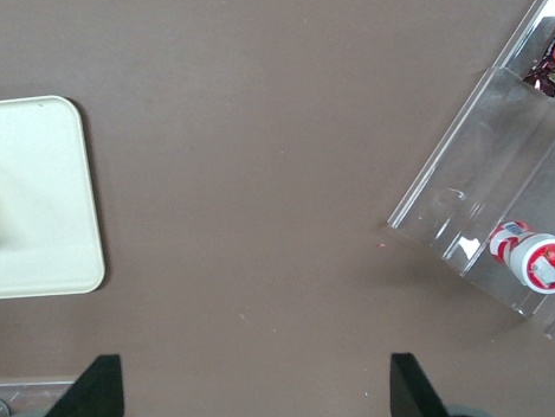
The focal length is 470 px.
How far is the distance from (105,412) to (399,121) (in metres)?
0.505

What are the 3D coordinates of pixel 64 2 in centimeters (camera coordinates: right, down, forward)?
(-25.9, -25.1, 57.6)

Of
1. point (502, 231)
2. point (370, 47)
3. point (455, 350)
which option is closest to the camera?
point (502, 231)

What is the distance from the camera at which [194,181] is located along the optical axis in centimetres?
60.4

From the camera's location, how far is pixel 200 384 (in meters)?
0.659

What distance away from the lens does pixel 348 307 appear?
620mm

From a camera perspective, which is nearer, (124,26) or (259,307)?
(124,26)

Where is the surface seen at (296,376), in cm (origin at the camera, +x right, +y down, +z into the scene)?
(2.6, 22.8, 64.4)

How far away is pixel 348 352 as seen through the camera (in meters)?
0.632

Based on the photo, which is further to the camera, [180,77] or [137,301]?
[137,301]

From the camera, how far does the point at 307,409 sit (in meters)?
0.653

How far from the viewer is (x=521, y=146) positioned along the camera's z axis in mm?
559

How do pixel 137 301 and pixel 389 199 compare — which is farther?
pixel 137 301

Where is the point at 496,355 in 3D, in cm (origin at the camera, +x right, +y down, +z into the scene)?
(28.6, 19.3, 61.5)

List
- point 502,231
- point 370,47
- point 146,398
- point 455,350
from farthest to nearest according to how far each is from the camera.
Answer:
point 146,398, point 455,350, point 370,47, point 502,231

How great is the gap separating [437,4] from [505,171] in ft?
0.705

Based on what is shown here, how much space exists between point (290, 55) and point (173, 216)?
0.828 ft

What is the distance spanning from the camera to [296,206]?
600 millimetres

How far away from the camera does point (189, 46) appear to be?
22.50 inches

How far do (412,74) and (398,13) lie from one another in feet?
0.235

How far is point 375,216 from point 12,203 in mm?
474

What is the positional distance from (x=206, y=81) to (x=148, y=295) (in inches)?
11.57

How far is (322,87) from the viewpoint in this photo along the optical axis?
1.863 ft
